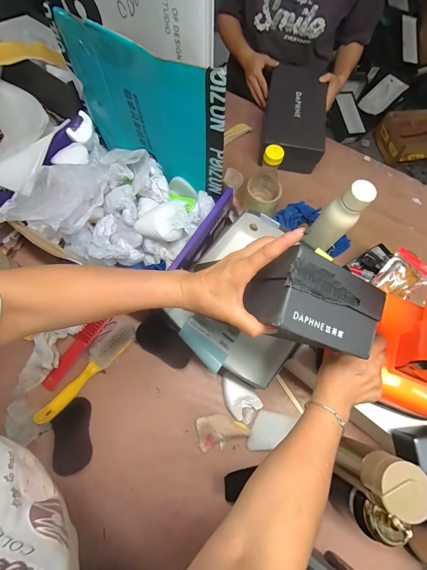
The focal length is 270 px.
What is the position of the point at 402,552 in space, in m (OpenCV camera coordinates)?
(0.351, 0.494, 0.512)

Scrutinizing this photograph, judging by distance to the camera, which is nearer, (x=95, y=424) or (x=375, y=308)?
(x=375, y=308)

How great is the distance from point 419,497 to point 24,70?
978 millimetres

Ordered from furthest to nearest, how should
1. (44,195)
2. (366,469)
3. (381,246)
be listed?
(381,246) → (44,195) → (366,469)

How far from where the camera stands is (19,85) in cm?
57.7

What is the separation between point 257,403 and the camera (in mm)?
560

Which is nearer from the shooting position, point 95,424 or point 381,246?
point 95,424

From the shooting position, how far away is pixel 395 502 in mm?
330

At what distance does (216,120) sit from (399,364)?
0.485 m

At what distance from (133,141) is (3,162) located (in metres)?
0.258

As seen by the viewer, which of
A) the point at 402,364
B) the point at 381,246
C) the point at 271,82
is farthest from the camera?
the point at 271,82

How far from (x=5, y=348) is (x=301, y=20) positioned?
1.115m

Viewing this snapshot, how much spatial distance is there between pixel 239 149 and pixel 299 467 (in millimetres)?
836

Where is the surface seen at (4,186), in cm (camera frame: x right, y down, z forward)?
(-40.7, -19.3, 53.1)

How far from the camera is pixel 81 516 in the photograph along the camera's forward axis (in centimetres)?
50.0

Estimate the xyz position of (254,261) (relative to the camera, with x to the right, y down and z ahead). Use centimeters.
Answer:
(4.4, -2.6, 29.7)

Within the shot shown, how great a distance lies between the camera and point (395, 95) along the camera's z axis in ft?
5.714

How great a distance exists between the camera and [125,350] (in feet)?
1.916

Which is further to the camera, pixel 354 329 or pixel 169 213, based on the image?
pixel 169 213

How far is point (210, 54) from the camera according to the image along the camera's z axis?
38.1 centimetres

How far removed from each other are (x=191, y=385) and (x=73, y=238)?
0.396 metres

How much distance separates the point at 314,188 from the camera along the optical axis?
2.627 ft

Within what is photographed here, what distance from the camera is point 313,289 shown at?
0.983 ft
